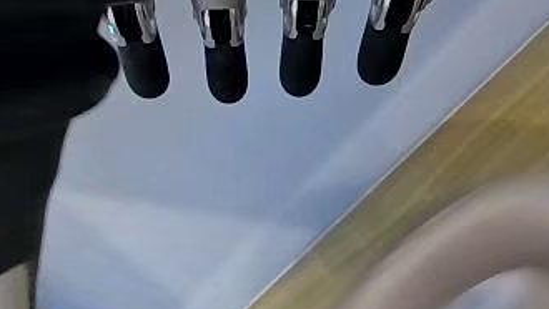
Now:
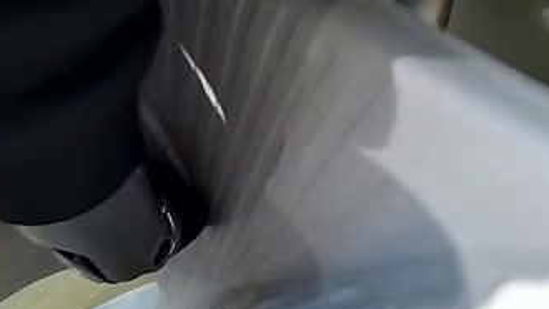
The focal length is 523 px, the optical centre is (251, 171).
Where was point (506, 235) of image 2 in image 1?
out of view
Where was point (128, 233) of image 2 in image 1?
on the gripper
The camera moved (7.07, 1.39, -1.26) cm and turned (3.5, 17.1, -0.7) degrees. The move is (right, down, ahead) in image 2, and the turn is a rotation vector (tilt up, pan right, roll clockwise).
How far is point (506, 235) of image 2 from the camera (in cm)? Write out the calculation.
In image 1: out of view, so can't triangulate
Depth by eye ≈ 6.4 cm
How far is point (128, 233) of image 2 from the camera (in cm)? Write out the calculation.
In image 1: it moves with the camera, so can't triangulate
Depth by eye ≈ 8.7 cm
